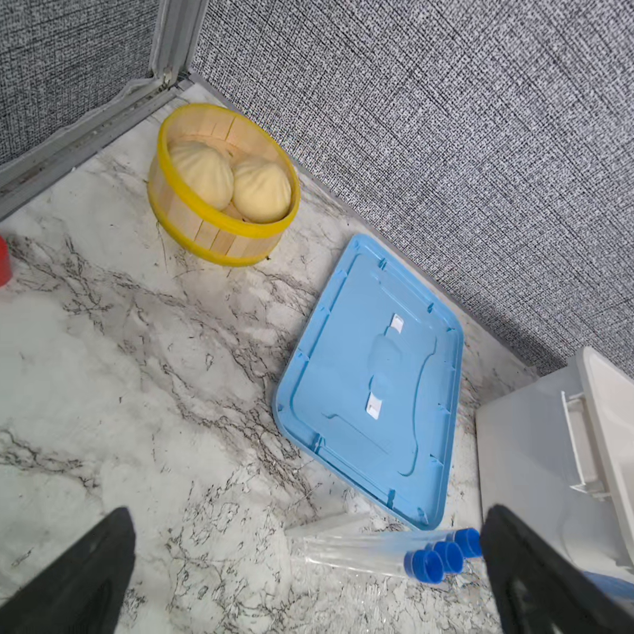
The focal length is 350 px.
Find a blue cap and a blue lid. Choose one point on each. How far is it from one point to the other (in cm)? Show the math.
Blue cap: pixel (424, 566), depth ≈ 20.0 cm
Blue lid: pixel (371, 379), depth ≈ 45.0 cm
Gap in the image plane ≈ 6.5 cm
Depth gap = 45.0 - 20.0 = 25.0 cm
Total distance = sqrt(gap in the image plane^2 + depth gap^2) = sqrt(6.5^2 + 25.0^2) = 25.8 cm
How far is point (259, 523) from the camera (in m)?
0.318
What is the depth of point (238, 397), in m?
0.355
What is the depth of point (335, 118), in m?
0.540
